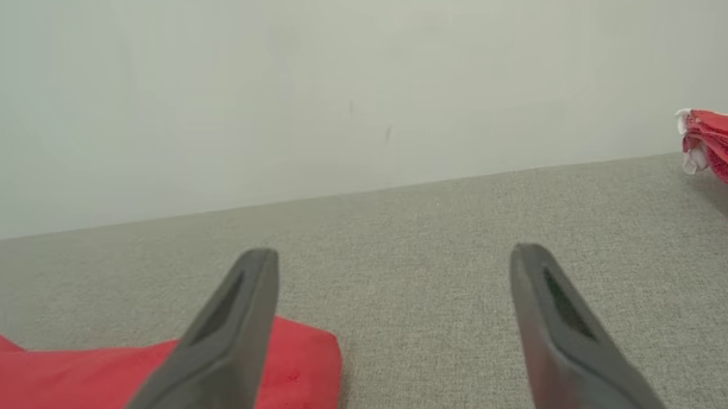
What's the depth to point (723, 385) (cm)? 21.7 cm.
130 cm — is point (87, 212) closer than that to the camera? Yes
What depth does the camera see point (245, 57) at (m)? That's 0.651 m.
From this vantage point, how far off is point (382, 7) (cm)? The depth is 60.3 cm.
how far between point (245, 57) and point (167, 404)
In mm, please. My estimate is 611 mm.
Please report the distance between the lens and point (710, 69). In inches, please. Roughly 22.0 in.
